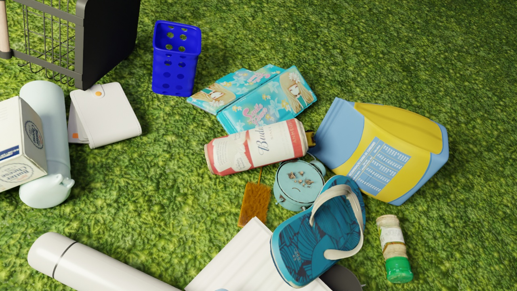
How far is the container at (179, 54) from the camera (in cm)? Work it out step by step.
Edge pixels: (175, 22), (175, 96)
Actual size across the line of sight ≈ 14.1 cm
Apparent size = 96 - 22 = 74 px
Focal length ≈ 370 px
Distance = focal length * actual size / apparent size = 370 * 14.1 / 74 = 70.5 cm
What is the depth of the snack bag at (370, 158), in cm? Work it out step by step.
Edge pixels: (323, 118), (436, 172)
Actual size across the line of sight ≈ 22.8 cm
Apparent size = sqrt((436 - 323)^2 + (172 - 118)^2) = 125 px
Distance = focal length * actual size / apparent size = 370 * 22.8 / 125 = 67.5 cm
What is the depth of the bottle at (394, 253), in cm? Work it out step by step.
Edge pixels: (384, 214), (401, 283)
Actual size across the line of sight ≈ 12.0 cm
Apparent size = sqrt((401 - 384)^2 + (283 - 214)^2) = 71 px
Distance = focal length * actual size / apparent size = 370 * 12.0 / 71 = 62.5 cm
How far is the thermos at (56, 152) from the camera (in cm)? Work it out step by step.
Edge pixels: (45, 80), (44, 208)
Actual size across the line of sight ≈ 19.7 cm
Apparent size = sqrt((45 - 44)^2 + (208 - 80)^2) = 128 px
Distance = focal length * actual size / apparent size = 370 * 19.7 / 128 = 56.9 cm
